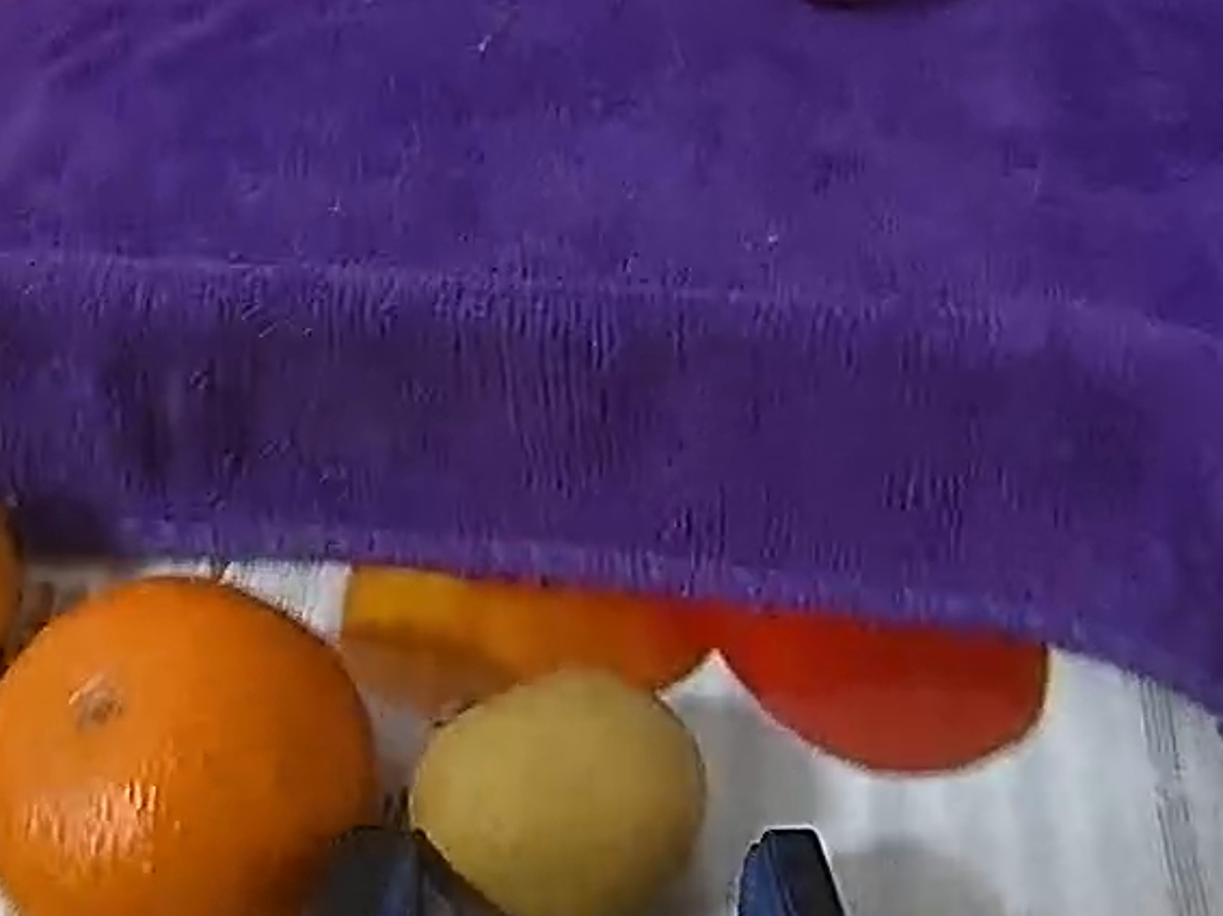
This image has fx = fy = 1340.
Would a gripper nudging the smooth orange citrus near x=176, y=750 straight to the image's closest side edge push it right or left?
left
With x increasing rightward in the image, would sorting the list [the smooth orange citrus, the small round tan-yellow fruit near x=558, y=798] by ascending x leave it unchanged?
yes
